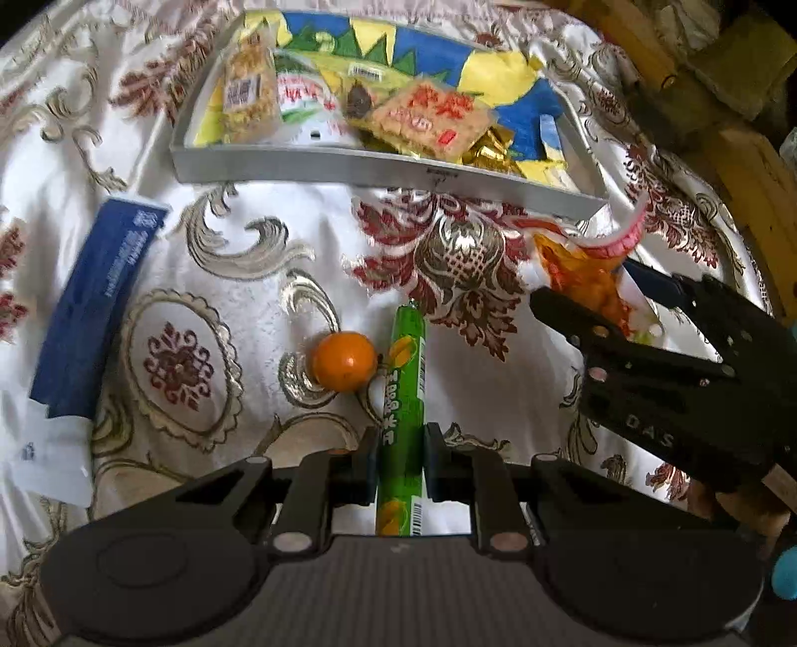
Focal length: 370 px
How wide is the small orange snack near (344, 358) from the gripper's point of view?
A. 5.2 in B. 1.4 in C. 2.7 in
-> B
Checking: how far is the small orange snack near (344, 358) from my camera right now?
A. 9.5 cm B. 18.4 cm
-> B
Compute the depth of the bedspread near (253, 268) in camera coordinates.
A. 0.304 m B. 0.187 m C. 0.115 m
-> B
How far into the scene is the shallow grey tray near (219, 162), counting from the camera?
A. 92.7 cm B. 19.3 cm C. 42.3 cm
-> B
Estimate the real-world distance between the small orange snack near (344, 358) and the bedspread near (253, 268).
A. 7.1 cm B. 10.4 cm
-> A
